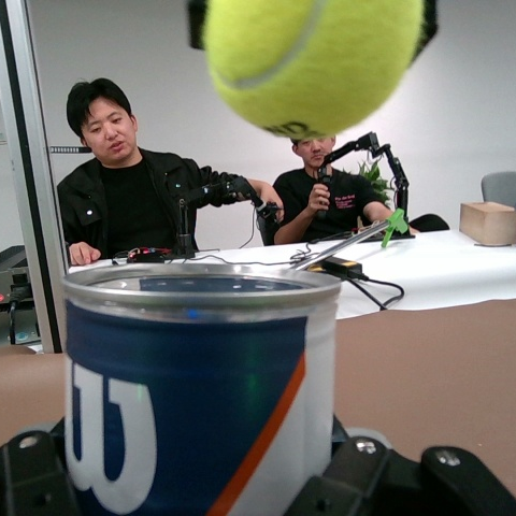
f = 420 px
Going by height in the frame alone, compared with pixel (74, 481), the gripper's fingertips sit higher.
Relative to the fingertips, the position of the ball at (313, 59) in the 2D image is higher.
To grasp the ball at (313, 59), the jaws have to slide right.
